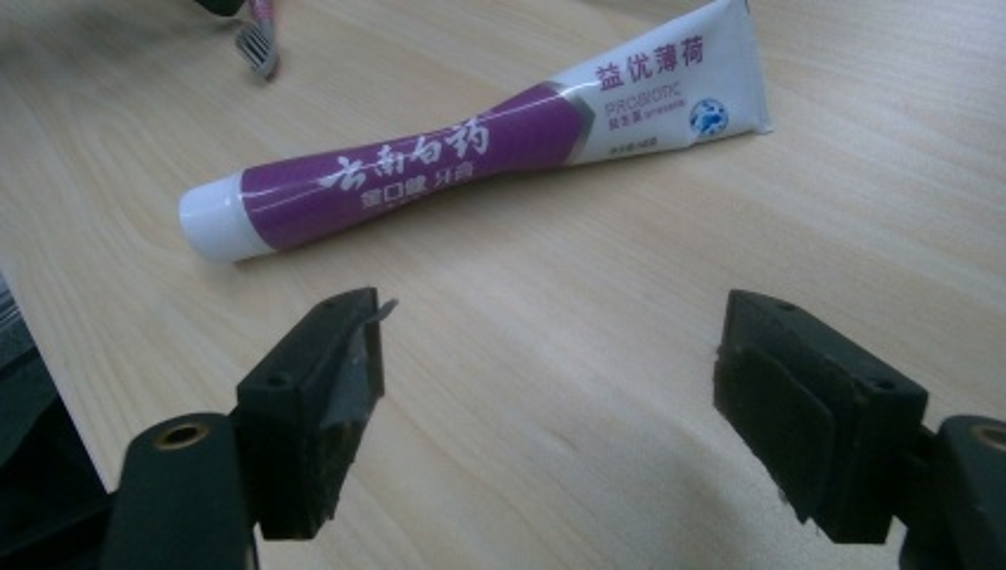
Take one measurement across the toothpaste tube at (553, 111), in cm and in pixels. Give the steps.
Physical size ≈ 19.4 cm
Endpoints: (181, 202), (757, 62)
Size in the image = √((757 - 181)² + (202 - 62)²) = 593 px
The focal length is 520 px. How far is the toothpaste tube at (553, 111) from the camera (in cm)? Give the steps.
Distance = focal length × physical size / size in the image = 520 × 19.4 / 593 = 17.0 cm
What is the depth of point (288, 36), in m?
0.27
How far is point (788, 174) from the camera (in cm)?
16.9
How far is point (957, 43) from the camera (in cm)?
18.8
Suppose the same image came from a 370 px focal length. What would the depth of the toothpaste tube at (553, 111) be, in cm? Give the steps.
Distance = focal length × physical size / size in the image = 370 × 19.4 / 593 = 12.1 cm
